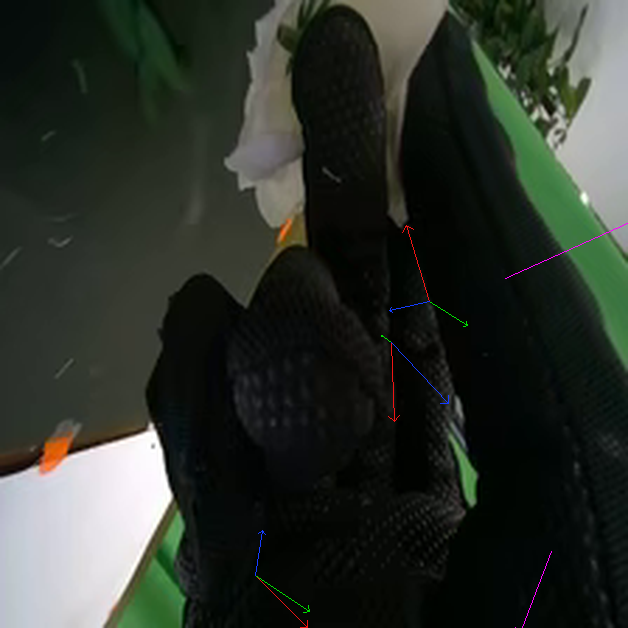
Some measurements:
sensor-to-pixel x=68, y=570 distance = 210 millimetres
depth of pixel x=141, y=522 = 291 millimetres
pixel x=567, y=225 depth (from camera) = 1143 millimetres
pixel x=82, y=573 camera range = 229 millimetres
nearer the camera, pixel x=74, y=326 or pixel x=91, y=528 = pixel x=74, y=326
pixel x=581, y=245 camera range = 1140 millimetres
